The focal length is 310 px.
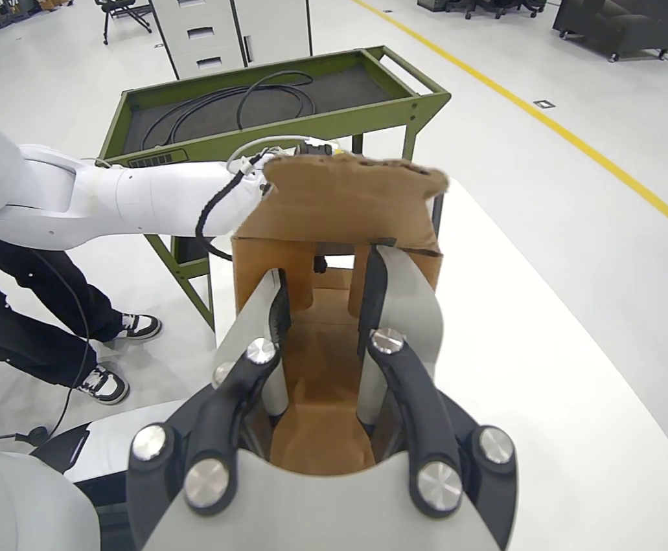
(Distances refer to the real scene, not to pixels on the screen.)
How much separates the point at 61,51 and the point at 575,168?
5.211 m

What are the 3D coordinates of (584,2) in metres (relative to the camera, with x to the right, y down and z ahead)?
(2.312, -2.510, 2.548)

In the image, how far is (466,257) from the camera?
60.2cm

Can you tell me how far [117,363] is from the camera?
1174 millimetres

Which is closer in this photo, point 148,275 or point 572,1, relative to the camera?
point 148,275

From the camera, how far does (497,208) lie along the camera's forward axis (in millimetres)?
1557

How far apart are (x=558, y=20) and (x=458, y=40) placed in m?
1.052

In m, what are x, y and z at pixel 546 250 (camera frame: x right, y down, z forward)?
(0.956, -0.110, 1.378)

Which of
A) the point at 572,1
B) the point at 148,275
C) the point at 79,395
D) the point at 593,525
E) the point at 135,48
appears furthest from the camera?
the point at 135,48

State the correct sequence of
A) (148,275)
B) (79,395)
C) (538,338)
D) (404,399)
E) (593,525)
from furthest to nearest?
(148,275), (79,395), (538,338), (593,525), (404,399)

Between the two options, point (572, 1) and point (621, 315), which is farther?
point (572, 1)

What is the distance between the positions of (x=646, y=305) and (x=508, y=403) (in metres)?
1.257

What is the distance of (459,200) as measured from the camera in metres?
0.694

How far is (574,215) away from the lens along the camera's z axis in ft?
4.912

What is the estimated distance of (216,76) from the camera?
0.806m

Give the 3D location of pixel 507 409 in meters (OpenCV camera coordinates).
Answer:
(0.248, 0.195, 0.440)

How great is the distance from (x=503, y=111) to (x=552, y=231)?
116.8 centimetres

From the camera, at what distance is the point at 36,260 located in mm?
762

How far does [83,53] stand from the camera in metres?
3.173

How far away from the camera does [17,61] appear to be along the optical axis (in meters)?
3.195

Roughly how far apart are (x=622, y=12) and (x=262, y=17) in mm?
3134

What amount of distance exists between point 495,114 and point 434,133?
51.8cm

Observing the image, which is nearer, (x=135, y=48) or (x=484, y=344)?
(x=484, y=344)
